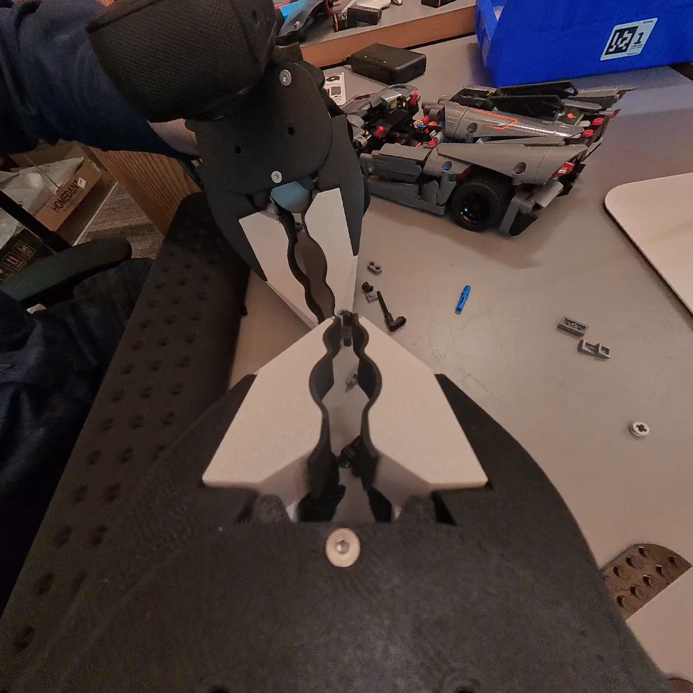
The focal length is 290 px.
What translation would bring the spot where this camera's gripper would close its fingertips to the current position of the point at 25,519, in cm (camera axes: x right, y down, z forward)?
(-26.5, 15.8, 8.8)

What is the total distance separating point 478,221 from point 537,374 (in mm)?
145

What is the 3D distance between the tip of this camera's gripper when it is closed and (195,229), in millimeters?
243

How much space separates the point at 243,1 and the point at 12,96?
1.101 ft

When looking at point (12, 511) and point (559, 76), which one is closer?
point (12, 511)

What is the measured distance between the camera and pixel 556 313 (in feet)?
0.693

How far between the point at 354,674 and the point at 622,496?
0.612ft

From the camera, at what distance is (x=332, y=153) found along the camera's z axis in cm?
16.1

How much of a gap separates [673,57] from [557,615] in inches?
23.72

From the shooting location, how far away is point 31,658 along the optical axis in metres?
0.140

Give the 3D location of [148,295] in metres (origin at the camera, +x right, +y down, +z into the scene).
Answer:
(-0.178, -0.046, 0.262)

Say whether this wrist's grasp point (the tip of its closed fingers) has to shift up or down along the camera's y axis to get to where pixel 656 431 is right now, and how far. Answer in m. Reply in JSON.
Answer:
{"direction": "down", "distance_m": 0.063}

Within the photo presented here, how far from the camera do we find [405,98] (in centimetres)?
31.4

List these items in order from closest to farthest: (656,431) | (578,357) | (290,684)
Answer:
(290,684), (656,431), (578,357)

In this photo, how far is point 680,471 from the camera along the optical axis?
0.153 metres

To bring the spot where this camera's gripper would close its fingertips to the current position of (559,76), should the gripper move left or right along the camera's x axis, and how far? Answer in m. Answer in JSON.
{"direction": "right", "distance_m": 0.272}

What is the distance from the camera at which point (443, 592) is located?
4.5 centimetres

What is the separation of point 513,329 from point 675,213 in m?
0.175

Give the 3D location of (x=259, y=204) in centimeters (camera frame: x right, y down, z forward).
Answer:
(-5.2, -8.5, 17.4)

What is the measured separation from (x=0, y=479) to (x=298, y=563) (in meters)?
0.316

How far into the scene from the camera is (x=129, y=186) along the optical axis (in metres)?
0.601

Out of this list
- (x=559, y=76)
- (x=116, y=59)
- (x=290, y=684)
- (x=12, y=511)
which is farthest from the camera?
(x=559, y=76)

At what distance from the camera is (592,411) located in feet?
0.573

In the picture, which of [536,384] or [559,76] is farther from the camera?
[559,76]

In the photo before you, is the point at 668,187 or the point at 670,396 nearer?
the point at 670,396

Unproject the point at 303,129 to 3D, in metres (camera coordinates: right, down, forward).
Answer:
(-0.022, -0.112, 0.151)

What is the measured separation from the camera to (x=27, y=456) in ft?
0.768
